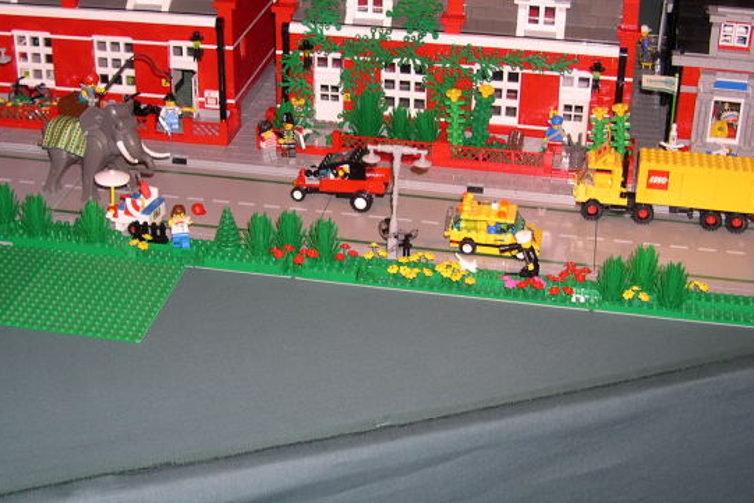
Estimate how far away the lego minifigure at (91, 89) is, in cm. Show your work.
Edge pixels: (91, 73), (91, 106)
Real size ≈ 3.1 cm
Size in the image = 106 - 73 = 33 px
Focal length ≈ 1220 px
Depth = focal length · real size / size in the image = 1220 · 3.1 / 33 = 114.6 cm
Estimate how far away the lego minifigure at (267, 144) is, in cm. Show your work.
Edge pixels: (267, 120), (267, 162)
Real size ≈ 4.3 cm
Size in the image = 162 - 120 = 42 px
Depth = focal length · real size / size in the image = 1220 · 4.3 / 42 = 124.9 cm
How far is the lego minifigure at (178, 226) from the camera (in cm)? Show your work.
Edge pixels: (179, 203), (179, 248)
Real size ≈ 4.0 cm
Size in the image = 248 - 203 = 45 px
Depth = focal length · real size / size in the image = 1220 · 4.0 / 45 = 108.4 cm
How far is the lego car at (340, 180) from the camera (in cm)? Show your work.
Edge pixels: (298, 173), (390, 189)
Real size ≈ 9.1 cm
Size in the image = √((390 - 298)² + (189 - 173)²) = 93 px
Depth = focal length · real size / size in the image = 1220 · 9.1 / 93 = 119.4 cm
